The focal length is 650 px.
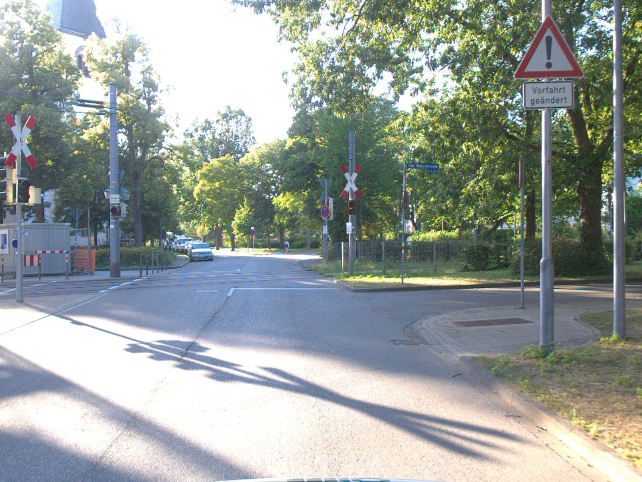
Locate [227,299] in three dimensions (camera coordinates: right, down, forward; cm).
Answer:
(-245, 146, 1690)

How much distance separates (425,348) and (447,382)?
2.32 m

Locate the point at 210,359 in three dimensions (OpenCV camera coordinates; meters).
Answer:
(-1.48, 1.52, 8.66)

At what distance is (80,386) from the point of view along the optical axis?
707 centimetres

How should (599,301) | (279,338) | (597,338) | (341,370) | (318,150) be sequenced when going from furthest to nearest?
(318,150)
(599,301)
(279,338)
(597,338)
(341,370)

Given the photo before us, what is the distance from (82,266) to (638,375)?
2686cm

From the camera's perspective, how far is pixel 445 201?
21179mm

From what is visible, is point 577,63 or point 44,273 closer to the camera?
point 577,63

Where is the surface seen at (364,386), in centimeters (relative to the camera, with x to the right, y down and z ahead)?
(47, 148, 697)

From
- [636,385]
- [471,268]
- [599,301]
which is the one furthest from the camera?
[471,268]

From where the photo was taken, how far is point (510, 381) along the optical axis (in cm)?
684

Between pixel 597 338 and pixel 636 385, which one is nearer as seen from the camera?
pixel 636 385

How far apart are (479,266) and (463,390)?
20.8 m

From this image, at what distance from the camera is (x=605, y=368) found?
728 cm

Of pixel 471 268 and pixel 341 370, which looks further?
pixel 471 268

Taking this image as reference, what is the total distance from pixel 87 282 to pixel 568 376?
20641 millimetres

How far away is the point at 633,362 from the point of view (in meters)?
7.56

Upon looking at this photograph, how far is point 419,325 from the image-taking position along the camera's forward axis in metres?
11.4

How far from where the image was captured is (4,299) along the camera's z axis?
1695 centimetres

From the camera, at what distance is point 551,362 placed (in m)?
7.58

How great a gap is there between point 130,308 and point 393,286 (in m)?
7.83

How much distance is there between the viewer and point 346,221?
41.1 meters

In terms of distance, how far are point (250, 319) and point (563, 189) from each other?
14.0m
